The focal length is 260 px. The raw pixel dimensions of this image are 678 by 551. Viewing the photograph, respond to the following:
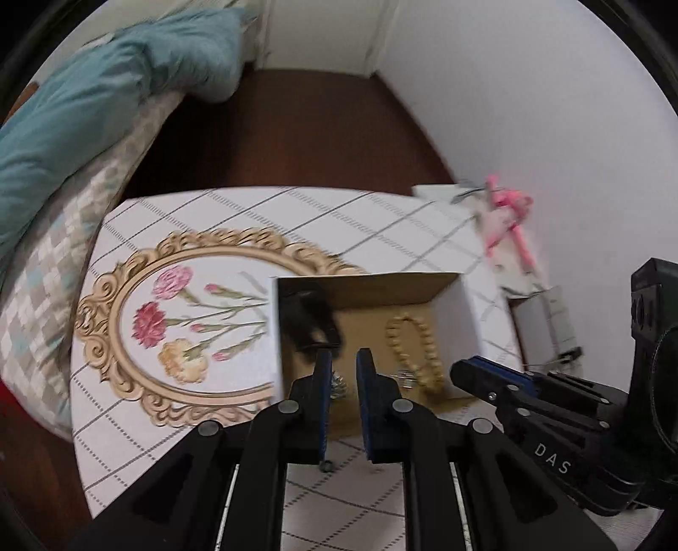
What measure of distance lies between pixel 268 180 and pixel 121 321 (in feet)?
2.72

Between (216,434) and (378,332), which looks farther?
(378,332)

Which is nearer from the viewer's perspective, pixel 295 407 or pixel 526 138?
pixel 295 407

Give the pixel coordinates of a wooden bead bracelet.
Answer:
(417,352)

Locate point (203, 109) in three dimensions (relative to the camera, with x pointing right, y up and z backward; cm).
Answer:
(-76.5, 99.4, -104.0)

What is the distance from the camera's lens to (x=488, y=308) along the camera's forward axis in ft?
1.01

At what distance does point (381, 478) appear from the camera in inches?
7.88

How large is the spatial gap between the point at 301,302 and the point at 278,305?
1.7 centimetres

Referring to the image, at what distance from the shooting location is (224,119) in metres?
1.02

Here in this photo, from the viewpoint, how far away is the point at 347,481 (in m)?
0.19

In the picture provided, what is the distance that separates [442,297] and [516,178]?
2.504ft

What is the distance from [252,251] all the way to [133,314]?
153 mm

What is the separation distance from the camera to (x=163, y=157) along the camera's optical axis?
2.766 ft

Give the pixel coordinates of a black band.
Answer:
[307, 318]

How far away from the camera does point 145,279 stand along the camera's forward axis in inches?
8.98

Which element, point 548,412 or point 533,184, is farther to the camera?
point 533,184

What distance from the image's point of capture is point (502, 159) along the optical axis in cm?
72.9

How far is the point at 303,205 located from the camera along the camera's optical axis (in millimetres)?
311

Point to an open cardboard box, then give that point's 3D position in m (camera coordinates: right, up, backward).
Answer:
[364, 284], at (0.020, 0.003, -0.218)

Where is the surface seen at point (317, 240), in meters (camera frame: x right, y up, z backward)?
(-0.027, 0.055, -0.294)
